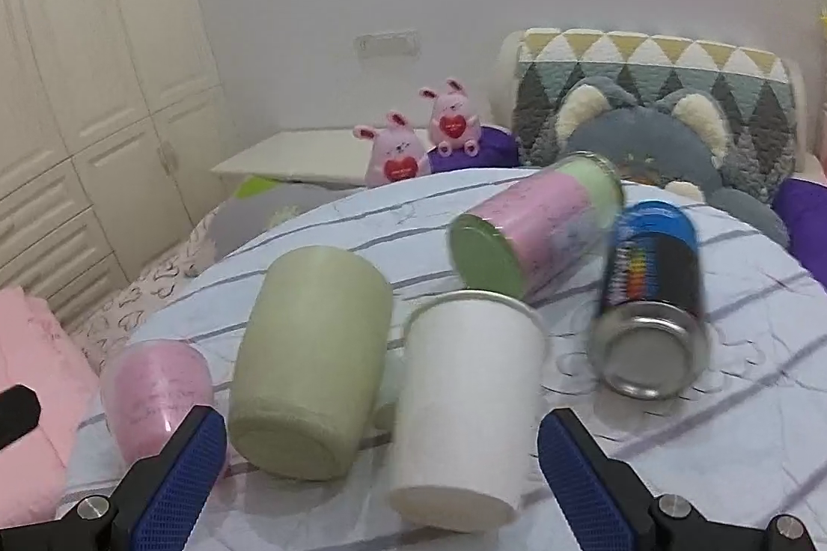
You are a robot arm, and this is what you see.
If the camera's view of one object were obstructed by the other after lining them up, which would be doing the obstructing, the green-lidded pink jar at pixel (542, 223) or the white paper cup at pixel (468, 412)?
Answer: The white paper cup.
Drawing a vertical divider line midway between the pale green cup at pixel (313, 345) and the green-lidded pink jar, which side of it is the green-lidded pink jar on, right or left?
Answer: Right.
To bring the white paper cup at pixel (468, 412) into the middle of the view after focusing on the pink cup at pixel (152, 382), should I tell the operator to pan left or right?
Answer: Right.
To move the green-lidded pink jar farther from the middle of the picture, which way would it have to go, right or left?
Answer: Right.
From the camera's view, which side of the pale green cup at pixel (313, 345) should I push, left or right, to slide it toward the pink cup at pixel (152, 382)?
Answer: Right.
